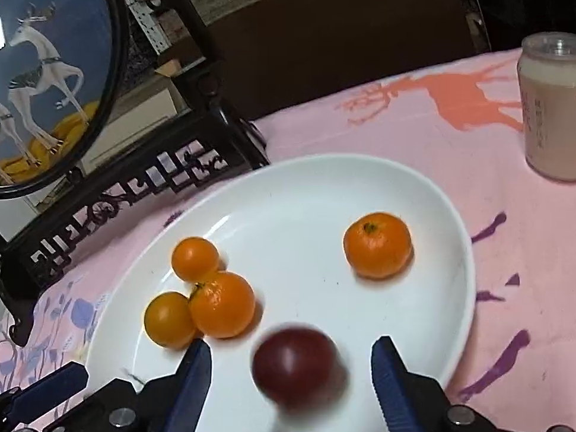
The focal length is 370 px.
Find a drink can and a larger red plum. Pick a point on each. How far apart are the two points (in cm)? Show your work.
Drink can: at (563, 104), depth ≈ 16.1 cm
Larger red plum: at (296, 368), depth ≈ 15.0 cm
Difference in the image plane ≈ 21.2 cm
Depth difference = 16.1 − 15.0 = 1.1 cm
Total distance = √(difference in the image plane² + depth difference²) = √(21.2² + 1.1²) = 21.2 cm
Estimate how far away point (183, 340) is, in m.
0.224
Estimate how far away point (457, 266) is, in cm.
16.2
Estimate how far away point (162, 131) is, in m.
0.348
